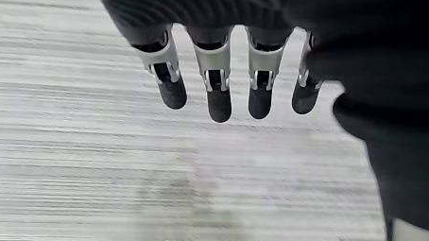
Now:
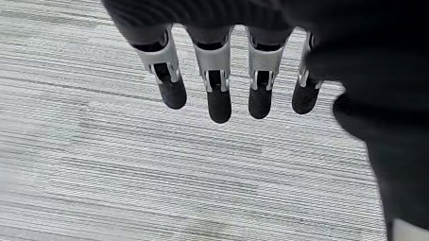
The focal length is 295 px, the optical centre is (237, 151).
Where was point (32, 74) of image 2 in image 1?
out of view
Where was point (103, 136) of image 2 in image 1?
[25, 55]
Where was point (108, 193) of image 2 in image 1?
[43, 117]
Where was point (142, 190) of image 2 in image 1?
[81, 111]
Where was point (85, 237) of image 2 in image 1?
[26, 165]
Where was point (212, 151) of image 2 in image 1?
hidden
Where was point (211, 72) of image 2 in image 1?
on the gripper
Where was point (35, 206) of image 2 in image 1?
out of view
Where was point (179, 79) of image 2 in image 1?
on the gripper
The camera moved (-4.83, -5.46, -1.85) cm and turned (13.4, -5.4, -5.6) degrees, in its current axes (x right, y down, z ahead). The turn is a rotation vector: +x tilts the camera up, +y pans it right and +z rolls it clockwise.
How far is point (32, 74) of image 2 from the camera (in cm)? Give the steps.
Same point in image 1: out of view, so can't triangulate
Depth by eye: about 84.9 cm
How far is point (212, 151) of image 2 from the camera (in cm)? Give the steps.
Same point in image 1: hidden, so can't triangulate
Depth by eye: about 77.3 cm
